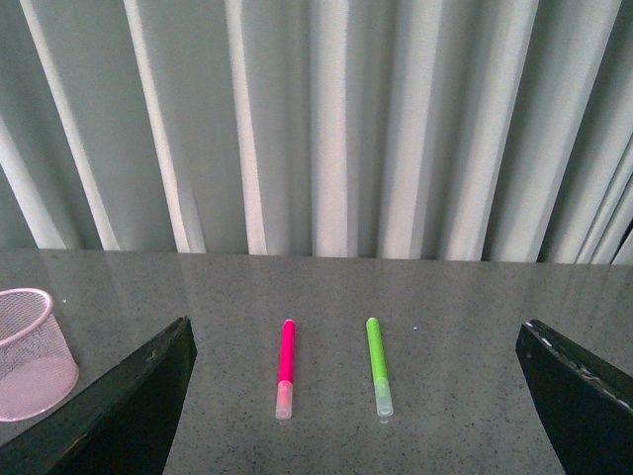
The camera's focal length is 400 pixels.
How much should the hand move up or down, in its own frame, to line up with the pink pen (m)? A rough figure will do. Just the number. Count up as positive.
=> -0.26
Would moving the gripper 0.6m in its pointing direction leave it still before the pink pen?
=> nope
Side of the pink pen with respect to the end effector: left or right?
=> left
